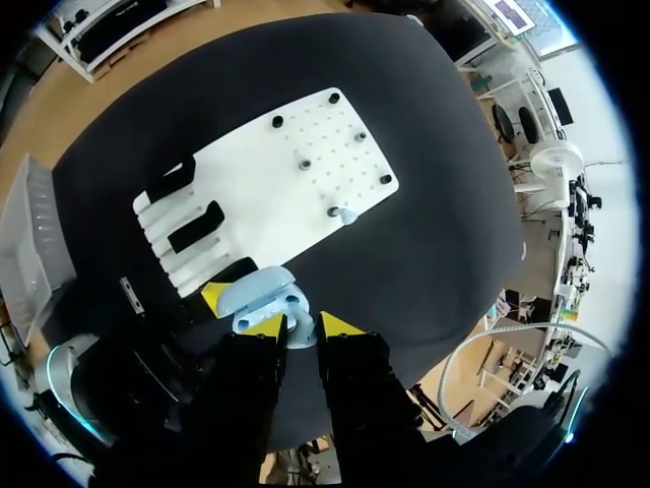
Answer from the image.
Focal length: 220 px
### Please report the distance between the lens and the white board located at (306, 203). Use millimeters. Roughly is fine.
Roughly 233 millimetres

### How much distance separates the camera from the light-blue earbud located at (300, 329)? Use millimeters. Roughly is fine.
Roughly 108 millimetres

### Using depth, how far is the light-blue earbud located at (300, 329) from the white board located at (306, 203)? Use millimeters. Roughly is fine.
Roughly 152 millimetres

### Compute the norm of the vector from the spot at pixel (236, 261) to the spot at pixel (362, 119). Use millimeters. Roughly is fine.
Roughly 234 millimetres

